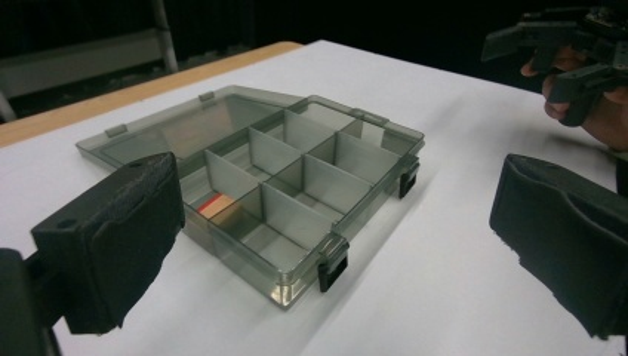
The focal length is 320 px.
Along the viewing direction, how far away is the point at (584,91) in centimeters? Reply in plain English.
The photo places the point at (584,91) at a depth of 25.6 cm.

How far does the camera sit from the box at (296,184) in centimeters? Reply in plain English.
The camera's distance to the box at (296,184) comes out to 27.0 cm.

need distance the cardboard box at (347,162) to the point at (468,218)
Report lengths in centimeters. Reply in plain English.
No cardboard box in view, so I can't say.

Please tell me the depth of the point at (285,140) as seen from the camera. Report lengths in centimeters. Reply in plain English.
Relative to the camera, the point at (285,140) sits at a depth of 33.9 cm.

